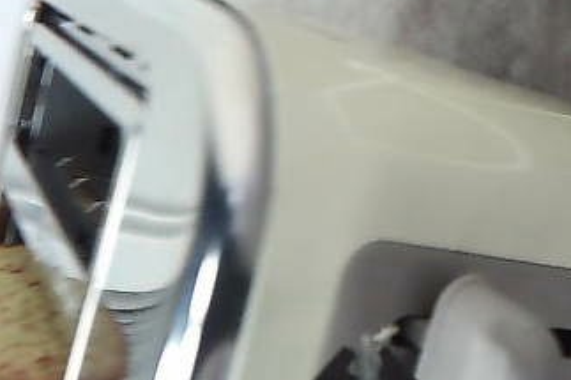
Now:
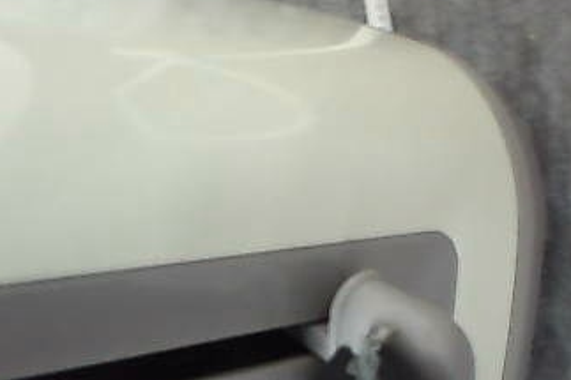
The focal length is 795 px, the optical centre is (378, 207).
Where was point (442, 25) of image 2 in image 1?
out of view
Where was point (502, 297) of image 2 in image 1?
out of view
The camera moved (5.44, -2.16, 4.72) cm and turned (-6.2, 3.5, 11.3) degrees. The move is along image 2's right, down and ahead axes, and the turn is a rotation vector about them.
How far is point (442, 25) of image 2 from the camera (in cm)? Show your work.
Same point in image 1: out of view, so can't triangulate
Depth by eye ≈ 22.5 cm
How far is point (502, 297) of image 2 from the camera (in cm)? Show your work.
Same point in image 1: out of view, so can't triangulate
Depth by eye ≈ 17.8 cm
